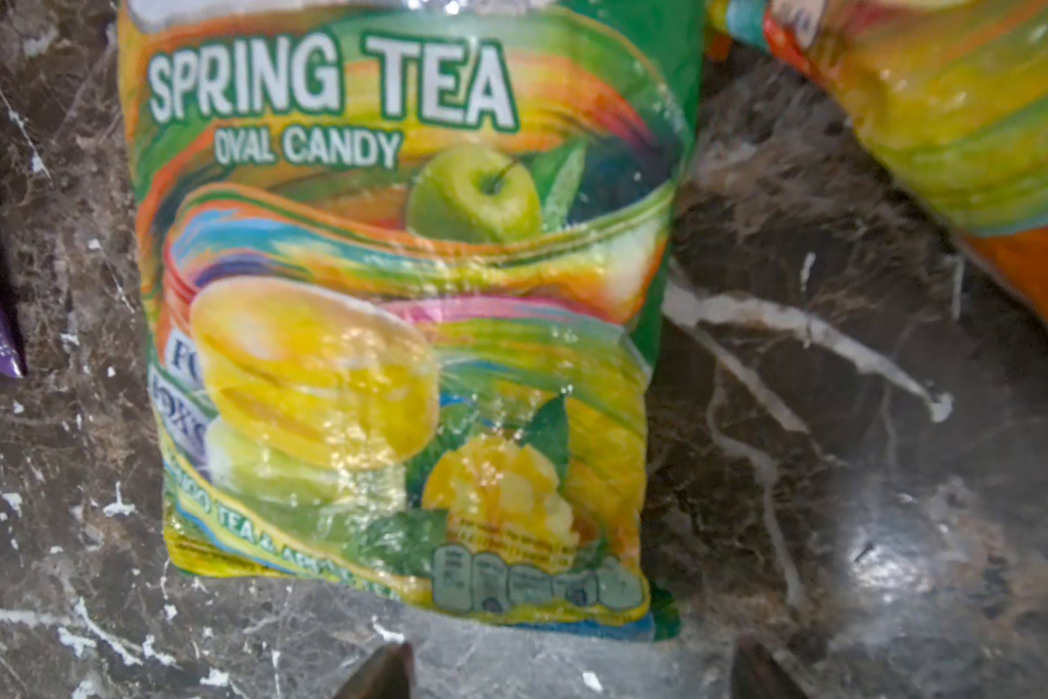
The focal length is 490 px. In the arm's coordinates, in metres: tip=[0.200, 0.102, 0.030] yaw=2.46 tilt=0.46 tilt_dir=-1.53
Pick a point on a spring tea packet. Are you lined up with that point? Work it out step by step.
Spring tea packet: pixel (401, 320)
Spot straight below the gripper: (593, 604)
Error right in the picture: about -0.024 m
Error up in the picture: about 0.063 m
Picture right, in the arm's axes = (cos(yaw), sin(yaw)) = (cos(2.46), sin(2.46)) = (-0.777, 0.630)
Picture up, in the arm's axes = (-sin(yaw), cos(yaw)) = (-0.630, -0.777)
Move = error right * picture right + error up * picture up = -0.024 * (-0.777, 0.630) + 0.063 * (-0.630, -0.777) = (-0.021, -0.064) m
Goal = tip + move = (0.200, 0.102) + (-0.021, -0.064) = (0.179, 0.038) m
Distance to move = sqrt((-0.021)^2 + (-0.064)^2) = 0.067 m
Lined up (within 0.02 m)? 0.067 >= 0.02, so no
